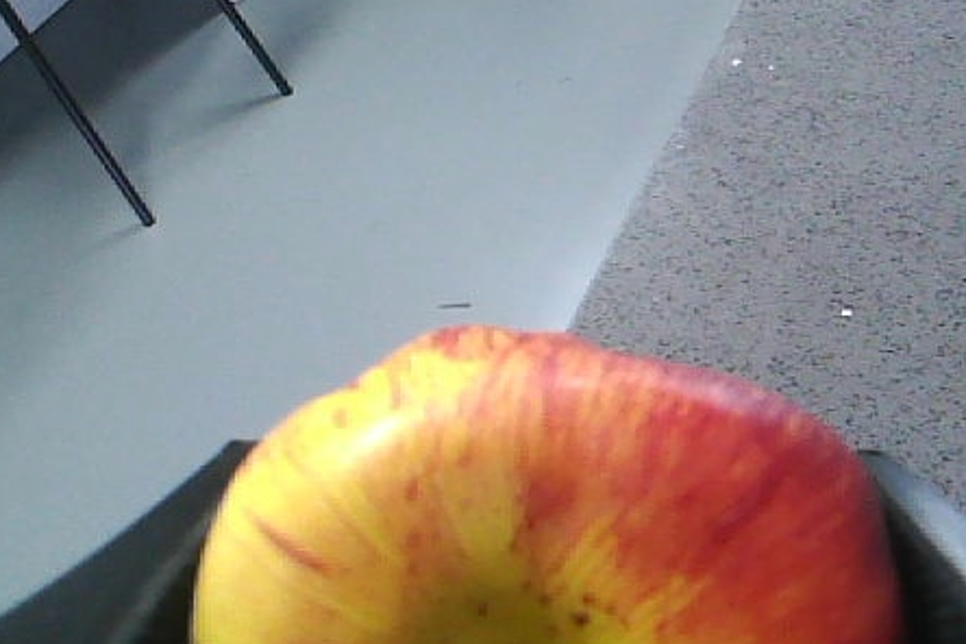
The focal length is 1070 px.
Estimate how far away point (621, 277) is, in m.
0.58
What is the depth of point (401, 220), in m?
1.77
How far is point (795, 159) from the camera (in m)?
0.63
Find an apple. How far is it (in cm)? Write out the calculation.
Position in the image: (547, 592)
Edge pixels: (201, 568), (890, 568)
Size in the image = 890 - 201 = 689 px
Physical size ≈ 5.9 cm
Depth = focal length × physical size / size in the image = 1070 × 5.9 / 689 = 9.2 cm
